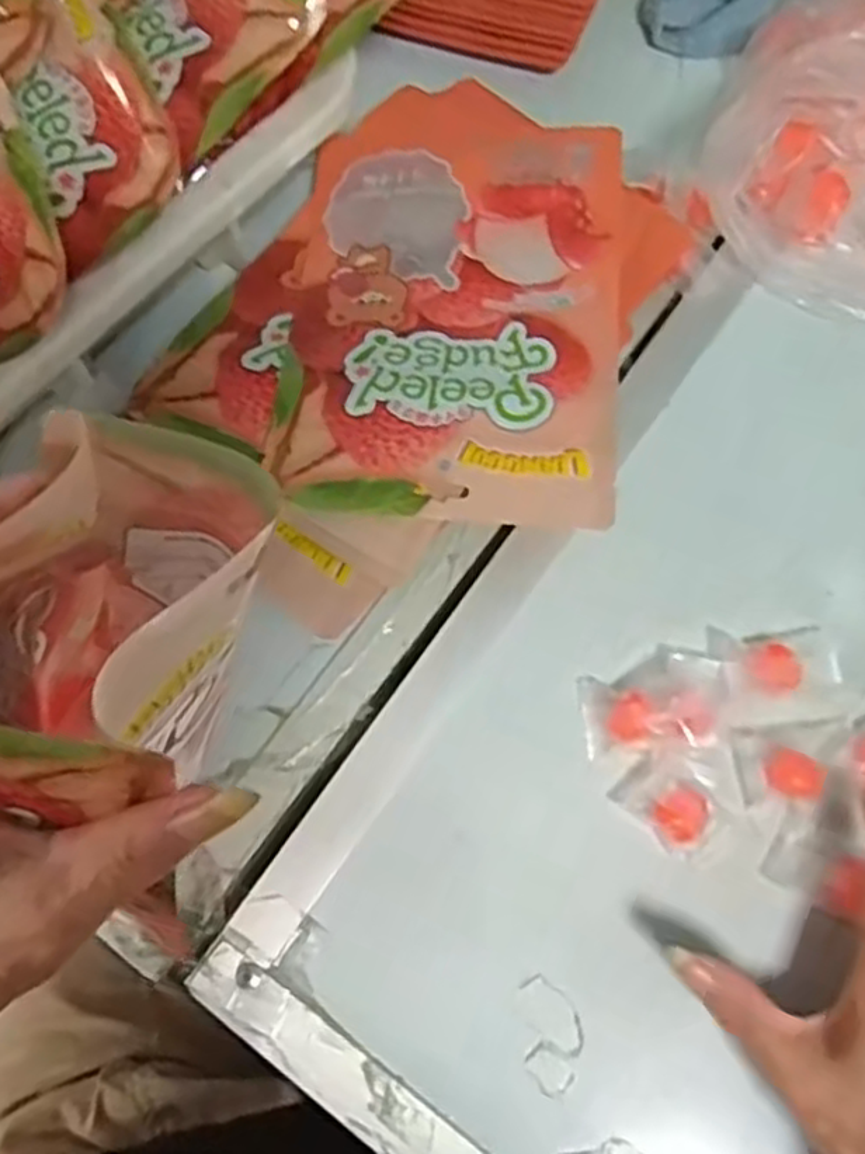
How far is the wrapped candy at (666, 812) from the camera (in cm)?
37.3
